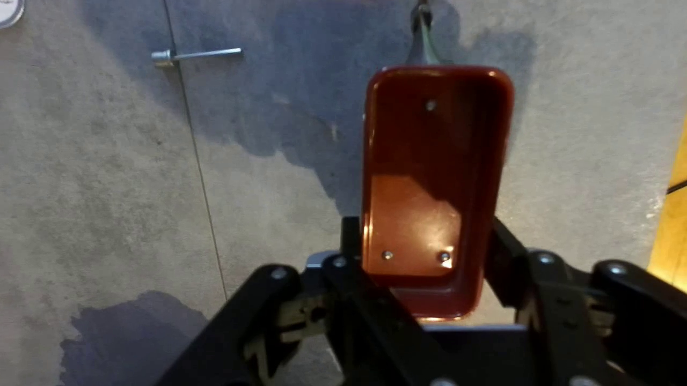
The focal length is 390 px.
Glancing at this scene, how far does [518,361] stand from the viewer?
86 millimetres

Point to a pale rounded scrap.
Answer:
(8, 12)

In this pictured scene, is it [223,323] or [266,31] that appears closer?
[223,323]

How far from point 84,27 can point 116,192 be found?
0.08 m

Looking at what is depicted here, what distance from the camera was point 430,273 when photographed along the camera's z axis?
0.539 feet

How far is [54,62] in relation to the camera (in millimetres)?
182

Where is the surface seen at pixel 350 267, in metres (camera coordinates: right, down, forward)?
(0.002, 0.022, 0.122)

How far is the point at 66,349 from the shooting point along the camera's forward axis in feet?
0.81

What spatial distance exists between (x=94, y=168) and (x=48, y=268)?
75mm

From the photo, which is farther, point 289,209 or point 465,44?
point 289,209

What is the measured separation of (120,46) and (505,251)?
183mm

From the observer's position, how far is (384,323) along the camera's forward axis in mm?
90

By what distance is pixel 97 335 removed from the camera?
9.50 inches

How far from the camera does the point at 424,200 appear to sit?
15.1 cm

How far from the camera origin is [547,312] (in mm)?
91

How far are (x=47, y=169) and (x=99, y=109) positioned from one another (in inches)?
1.84

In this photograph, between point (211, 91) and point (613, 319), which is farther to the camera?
point (211, 91)

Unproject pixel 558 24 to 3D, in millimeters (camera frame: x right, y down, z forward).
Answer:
(87, -70, 161)
